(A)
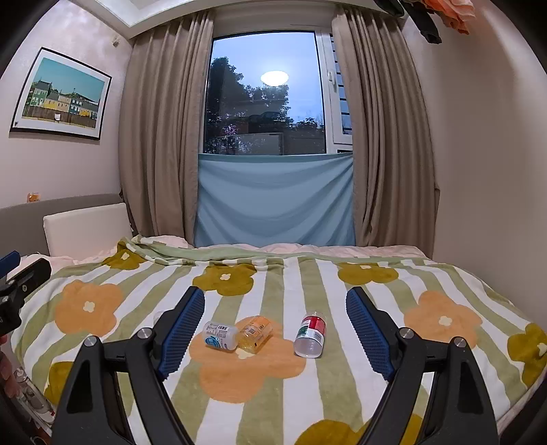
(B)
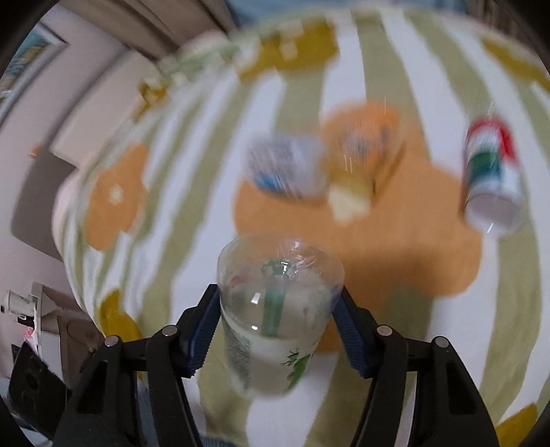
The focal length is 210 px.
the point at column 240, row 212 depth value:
0.24 meters
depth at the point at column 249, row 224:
0.23 meters
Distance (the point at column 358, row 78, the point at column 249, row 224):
0.27 meters
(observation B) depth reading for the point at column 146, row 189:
0.38 meters
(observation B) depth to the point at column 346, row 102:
0.23 meters
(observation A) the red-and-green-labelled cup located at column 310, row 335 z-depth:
0.41 meters
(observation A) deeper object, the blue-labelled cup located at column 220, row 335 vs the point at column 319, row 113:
The point at column 319, row 113
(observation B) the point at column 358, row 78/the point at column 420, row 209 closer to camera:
The point at column 420, row 209
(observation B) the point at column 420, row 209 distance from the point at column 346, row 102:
0.18 meters
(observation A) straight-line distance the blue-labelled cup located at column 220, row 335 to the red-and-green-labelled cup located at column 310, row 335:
0.20 meters
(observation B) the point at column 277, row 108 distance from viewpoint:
0.28 meters
